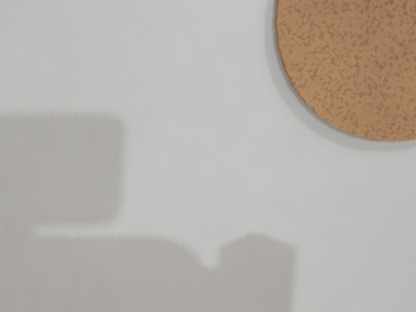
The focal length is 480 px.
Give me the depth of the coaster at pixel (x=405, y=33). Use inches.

roughly 7.1in

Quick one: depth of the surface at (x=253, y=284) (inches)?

roughly 8.2in

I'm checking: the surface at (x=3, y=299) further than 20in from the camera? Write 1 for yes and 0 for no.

0

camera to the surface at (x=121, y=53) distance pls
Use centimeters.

roughly 18.0cm

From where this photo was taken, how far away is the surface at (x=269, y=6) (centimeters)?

roughly 17.8cm

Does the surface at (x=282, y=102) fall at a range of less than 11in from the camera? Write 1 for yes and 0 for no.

1

